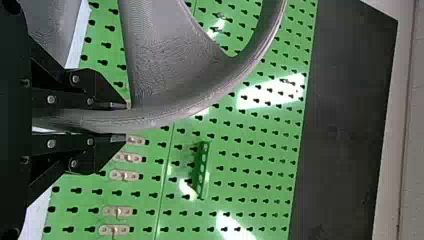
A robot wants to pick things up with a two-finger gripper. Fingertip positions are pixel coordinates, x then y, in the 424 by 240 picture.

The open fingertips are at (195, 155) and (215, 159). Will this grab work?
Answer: Yes

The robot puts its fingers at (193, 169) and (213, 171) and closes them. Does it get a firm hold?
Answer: Yes

